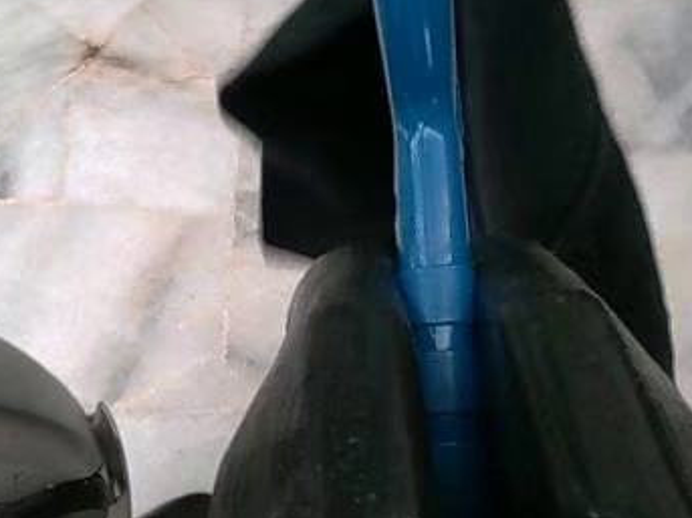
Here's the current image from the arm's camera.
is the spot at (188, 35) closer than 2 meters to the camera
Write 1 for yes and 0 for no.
1

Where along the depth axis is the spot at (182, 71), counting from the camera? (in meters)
That's 1.010 meters.

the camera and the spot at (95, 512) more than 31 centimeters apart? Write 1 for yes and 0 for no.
1

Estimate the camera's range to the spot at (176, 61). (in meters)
I'd say 1.021 meters.

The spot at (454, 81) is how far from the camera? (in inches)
Roughly 3.9 inches from the viewpoint.

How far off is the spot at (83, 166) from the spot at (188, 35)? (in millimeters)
Close to 229 millimeters.

